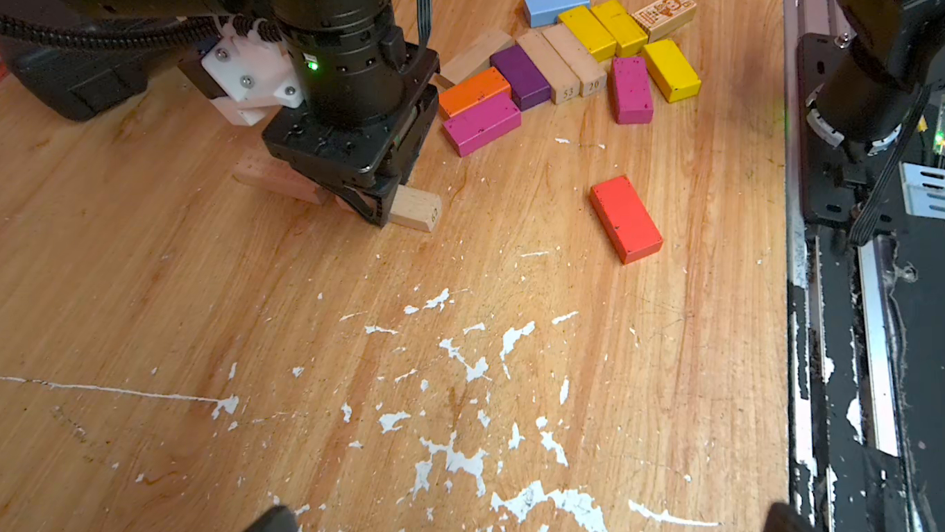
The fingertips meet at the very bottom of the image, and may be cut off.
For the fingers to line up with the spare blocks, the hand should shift 44 mm right.
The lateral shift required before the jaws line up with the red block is 70 mm right.
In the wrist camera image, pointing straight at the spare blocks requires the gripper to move up.
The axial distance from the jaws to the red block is 257 mm.
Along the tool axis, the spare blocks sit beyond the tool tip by 392 mm.
